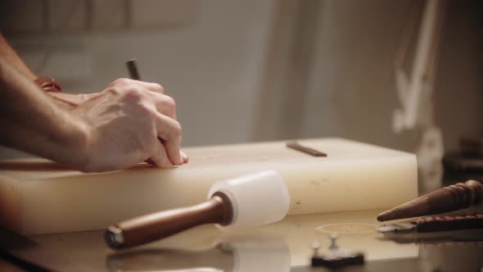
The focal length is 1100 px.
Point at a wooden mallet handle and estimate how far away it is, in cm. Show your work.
Pixel: (169, 222)
Edges: (105, 238), (231, 206)
Size in pixels = sqrt((231 - 105)^2 + (238 - 206)^2) = 130 px
Physical size ≈ 15.0 cm
Depth = focal length * physical size / size in pixels = 1100 * 15.0 / 130 = 126.9 cm
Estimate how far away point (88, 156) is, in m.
1.406
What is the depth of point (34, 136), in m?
1.378
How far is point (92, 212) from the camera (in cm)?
145.8
